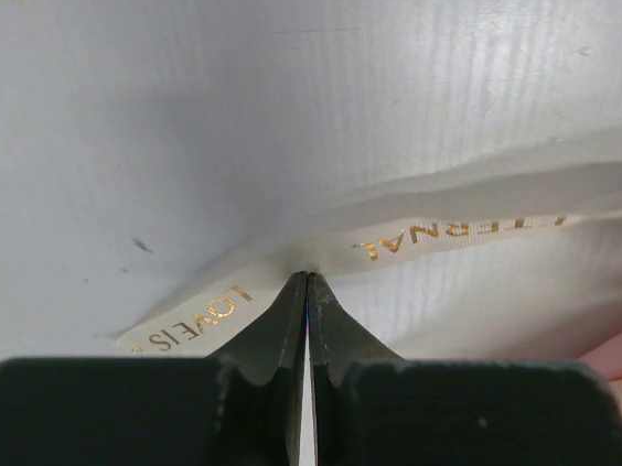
* **nearest pick (pixel (157, 244), pixel (326, 35)):** Pixel (326, 35).
* **point-to-point distance pixel (420, 61)–pixel (496, 154):** 3.6 centimeters.
* **depth of pixel (556, 235):** 13.7 centimeters.
